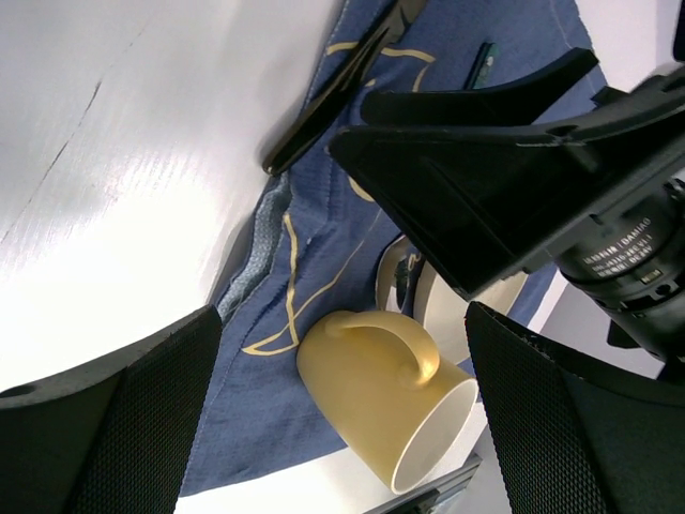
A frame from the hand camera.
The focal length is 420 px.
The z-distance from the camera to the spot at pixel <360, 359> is 25.0 cm.
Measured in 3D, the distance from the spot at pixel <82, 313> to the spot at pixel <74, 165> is 6.3 cm.
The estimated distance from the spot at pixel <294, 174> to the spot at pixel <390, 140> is 7.2 cm.
